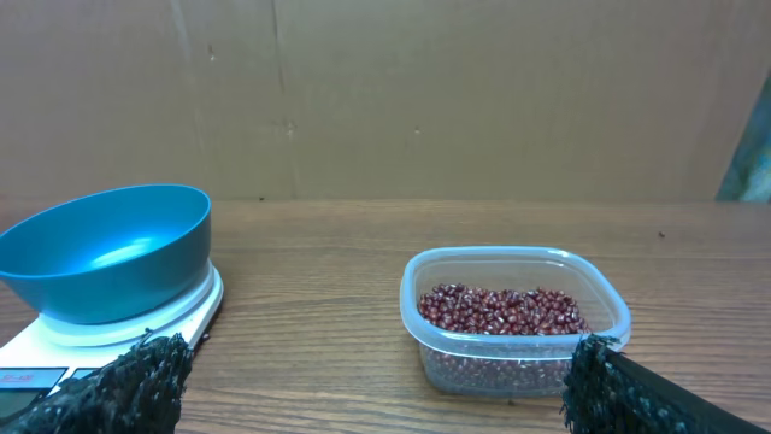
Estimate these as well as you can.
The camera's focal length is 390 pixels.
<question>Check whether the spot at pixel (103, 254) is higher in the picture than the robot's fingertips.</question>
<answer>yes</answer>
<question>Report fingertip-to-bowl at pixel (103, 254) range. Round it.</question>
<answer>about 42 cm</answer>
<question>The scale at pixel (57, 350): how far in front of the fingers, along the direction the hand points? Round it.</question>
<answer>about 17 cm</answer>
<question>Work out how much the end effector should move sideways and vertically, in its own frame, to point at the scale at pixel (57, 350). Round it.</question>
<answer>27 cm left, then 16 cm down</answer>
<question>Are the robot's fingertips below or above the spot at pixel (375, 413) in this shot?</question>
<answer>above</answer>
